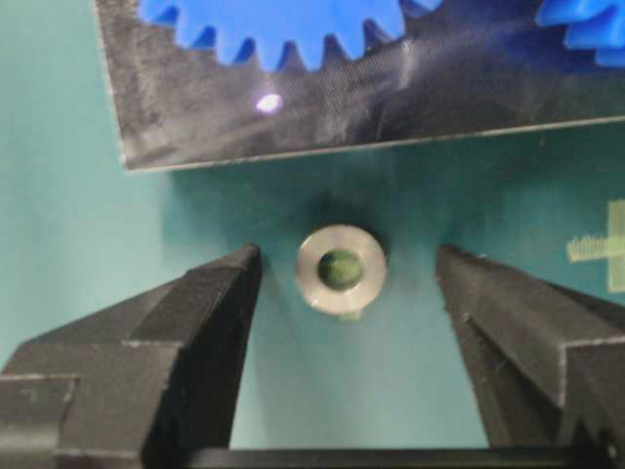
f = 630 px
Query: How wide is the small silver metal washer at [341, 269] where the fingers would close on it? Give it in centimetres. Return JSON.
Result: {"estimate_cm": 2.4}
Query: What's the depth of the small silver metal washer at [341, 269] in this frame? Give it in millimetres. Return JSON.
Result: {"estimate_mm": 173}
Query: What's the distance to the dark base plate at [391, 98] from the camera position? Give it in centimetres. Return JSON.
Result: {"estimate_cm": 13.8}
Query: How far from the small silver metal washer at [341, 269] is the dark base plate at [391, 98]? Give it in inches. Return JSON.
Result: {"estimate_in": 2.1}
